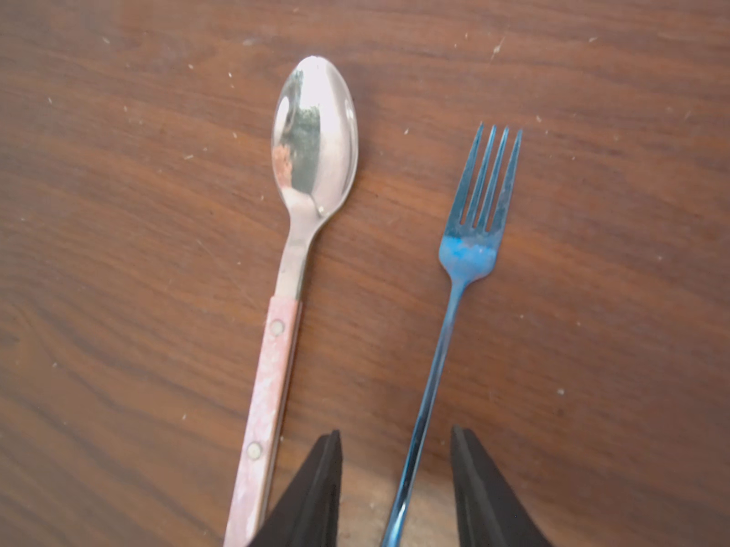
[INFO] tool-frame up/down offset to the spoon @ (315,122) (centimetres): up 8.4
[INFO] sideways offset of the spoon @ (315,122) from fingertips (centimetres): left 2.9
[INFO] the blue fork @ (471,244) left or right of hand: right
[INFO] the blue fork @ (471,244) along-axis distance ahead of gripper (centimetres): 5.5
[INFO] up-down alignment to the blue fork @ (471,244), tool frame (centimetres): up 4.2
